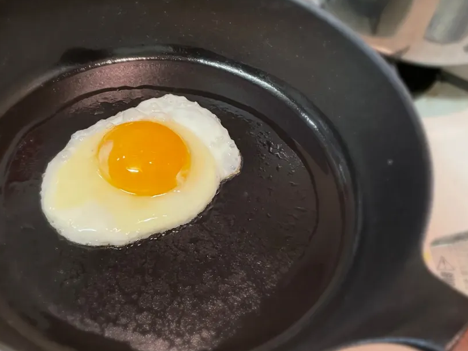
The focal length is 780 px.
### how far between the egg yolk near (143, 157) and the sunny side up egg near (138, 172)
0.8 centimeters

### What's the range from the camera to the sunny side up egg near (138, 172)?
37.8 centimeters

### Please report the distance between the lens and the spot at pixel (264, 241).
37.3 centimeters

### What depth does the camera see the egg yolk near (143, 157) at?
37.8 centimeters

### Estimate the distance that separates the spot at pixel (272, 129) and the spot at pixel (264, 241).
7.0 centimeters

### Could you estimate how far the spot at pixel (356, 73) is from the camera?
39.3 centimeters

### How far is the spot at pixel (356, 73) to the spot at pixel (200, 223)?
11.0 centimeters

### distance from camera to the spot at pixel (200, 223)?
37.7 centimeters

